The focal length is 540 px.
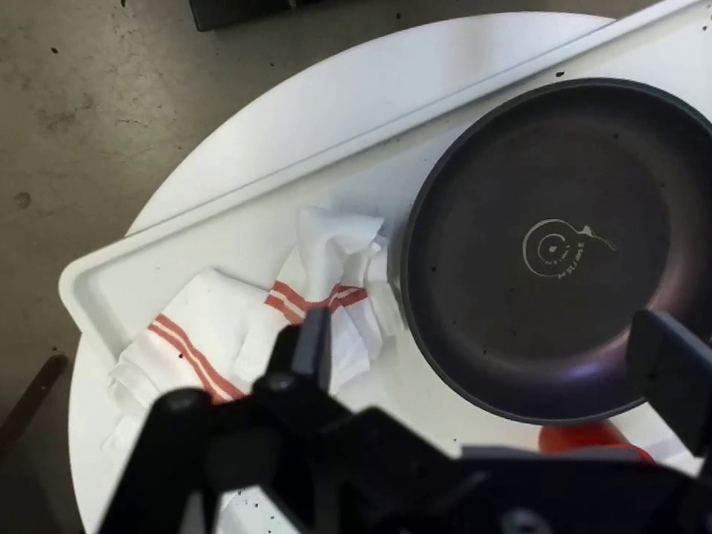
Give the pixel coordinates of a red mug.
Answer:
(574, 437)

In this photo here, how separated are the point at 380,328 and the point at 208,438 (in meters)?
0.449

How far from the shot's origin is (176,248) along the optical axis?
515mm

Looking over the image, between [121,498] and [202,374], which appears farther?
[202,374]

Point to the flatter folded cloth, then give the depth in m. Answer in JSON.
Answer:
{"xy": [211, 325], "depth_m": 0.514}

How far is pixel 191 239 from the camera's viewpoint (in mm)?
513

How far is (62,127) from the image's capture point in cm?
121.5

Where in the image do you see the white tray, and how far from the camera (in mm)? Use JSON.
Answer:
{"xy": [344, 173], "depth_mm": 503}

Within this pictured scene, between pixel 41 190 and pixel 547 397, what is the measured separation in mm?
1197

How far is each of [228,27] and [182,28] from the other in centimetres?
11.1

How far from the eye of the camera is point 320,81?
0.484m

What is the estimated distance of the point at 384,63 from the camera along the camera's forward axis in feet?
1.575

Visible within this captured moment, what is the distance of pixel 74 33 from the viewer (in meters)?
1.157

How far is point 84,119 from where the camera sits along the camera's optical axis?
121.0 centimetres

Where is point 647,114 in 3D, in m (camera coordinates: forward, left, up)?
(0.449, -0.245, 0.128)

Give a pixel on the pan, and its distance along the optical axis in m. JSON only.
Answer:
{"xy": [567, 214], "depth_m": 0.508}

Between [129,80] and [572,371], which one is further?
[129,80]

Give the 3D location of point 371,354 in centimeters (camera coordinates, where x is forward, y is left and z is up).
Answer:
(55.0, -1.6, -8.9)

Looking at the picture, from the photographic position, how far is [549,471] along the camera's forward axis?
3.65 inches

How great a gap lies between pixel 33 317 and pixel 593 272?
131.8 centimetres

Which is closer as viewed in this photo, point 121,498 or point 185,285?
point 121,498
